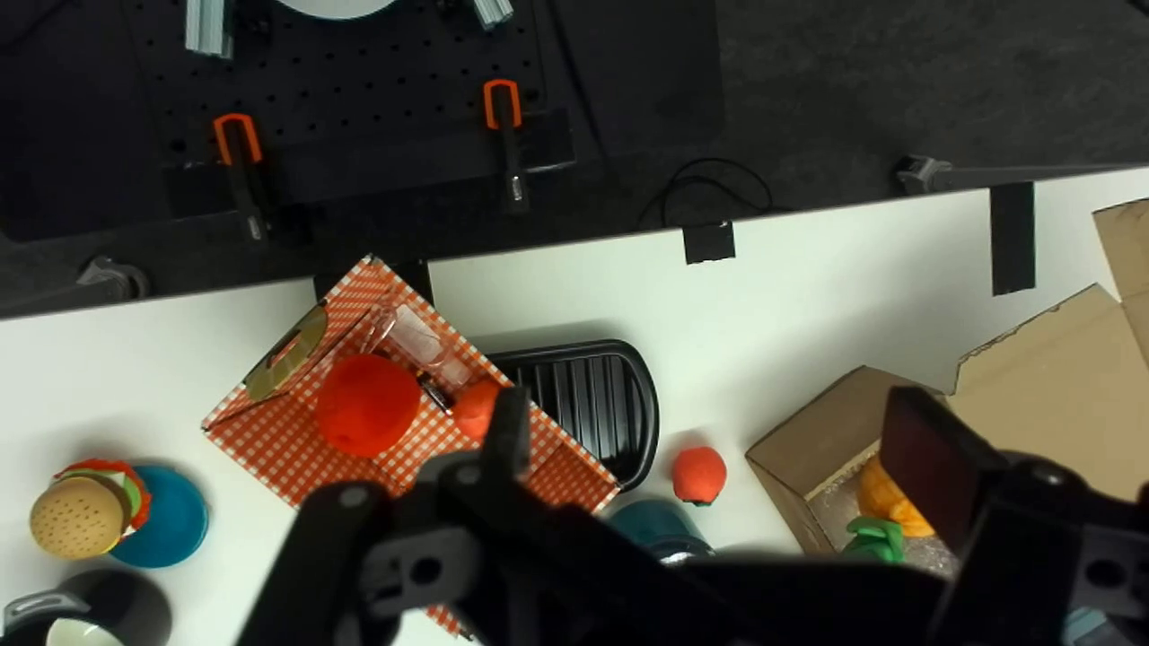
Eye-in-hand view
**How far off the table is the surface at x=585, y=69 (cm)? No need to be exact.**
Around 0 cm.

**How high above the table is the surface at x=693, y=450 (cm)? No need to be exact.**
Around 3 cm.

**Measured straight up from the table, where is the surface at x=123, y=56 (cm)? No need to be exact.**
Around 0 cm.

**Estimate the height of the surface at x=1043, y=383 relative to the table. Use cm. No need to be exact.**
Around 14 cm.

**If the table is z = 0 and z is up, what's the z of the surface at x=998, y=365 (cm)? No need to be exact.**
Around 14 cm.

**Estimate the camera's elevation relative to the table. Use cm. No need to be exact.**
Around 60 cm.

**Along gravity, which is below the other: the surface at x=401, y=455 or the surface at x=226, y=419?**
The surface at x=401, y=455.

